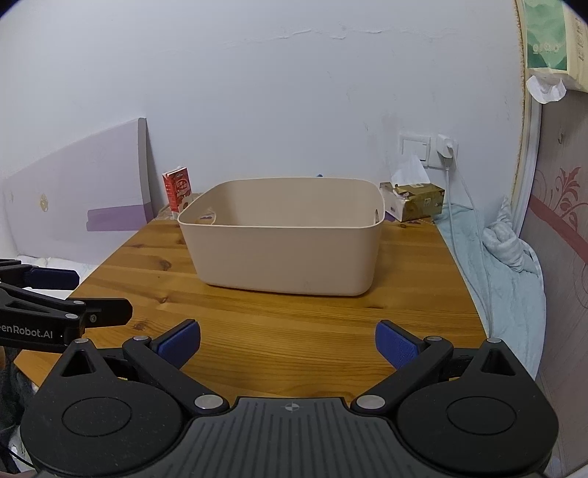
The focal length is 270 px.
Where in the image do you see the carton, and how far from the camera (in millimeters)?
[179,192], 627 millimeters

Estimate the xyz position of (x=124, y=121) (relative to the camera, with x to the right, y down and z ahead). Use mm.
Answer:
(-586, -479, 743)

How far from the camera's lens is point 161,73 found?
0.637 m

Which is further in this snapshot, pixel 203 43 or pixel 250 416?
pixel 203 43

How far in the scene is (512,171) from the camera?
592 mm

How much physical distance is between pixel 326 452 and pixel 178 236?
614 millimetres

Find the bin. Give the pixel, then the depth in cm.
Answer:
(283, 253), 34.3 cm

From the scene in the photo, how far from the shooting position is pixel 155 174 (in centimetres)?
84.1

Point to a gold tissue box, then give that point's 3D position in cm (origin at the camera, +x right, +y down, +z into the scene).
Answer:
[417,200], at (27.6, -12.6, 55.0)

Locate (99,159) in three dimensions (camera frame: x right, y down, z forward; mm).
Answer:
(-697, -358, 764)

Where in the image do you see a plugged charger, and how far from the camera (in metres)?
(447, 147), 0.565 metres

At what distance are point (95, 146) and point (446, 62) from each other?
3.775ft

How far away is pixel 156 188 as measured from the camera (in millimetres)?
869

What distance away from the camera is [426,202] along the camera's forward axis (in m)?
0.562

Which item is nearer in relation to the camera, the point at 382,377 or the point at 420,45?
the point at 382,377

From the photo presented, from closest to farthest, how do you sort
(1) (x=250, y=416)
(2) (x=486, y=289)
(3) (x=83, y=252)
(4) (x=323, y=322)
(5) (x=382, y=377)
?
(1) (x=250, y=416), (5) (x=382, y=377), (4) (x=323, y=322), (2) (x=486, y=289), (3) (x=83, y=252)

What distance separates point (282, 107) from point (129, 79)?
0.554 meters

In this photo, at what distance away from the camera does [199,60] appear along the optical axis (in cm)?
60.8

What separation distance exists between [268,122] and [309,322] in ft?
1.885

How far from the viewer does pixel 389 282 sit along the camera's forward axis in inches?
15.98

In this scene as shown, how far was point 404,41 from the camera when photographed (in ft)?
1.602
